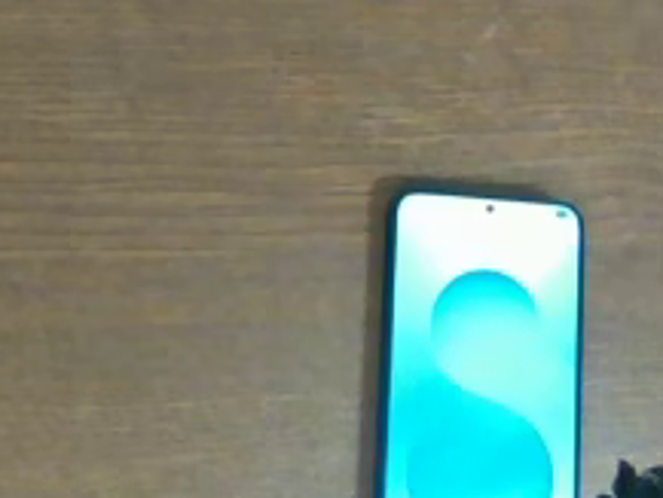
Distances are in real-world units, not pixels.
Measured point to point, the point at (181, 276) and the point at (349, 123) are nine centimetres apart.
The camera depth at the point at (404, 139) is thirty-nine centimetres.
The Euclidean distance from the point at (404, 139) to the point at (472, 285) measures six centimetres.
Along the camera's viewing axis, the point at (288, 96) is thirty-eight centimetres out.
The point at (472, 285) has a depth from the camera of thirty-eight centimetres.
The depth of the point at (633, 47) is forty-two centimetres.
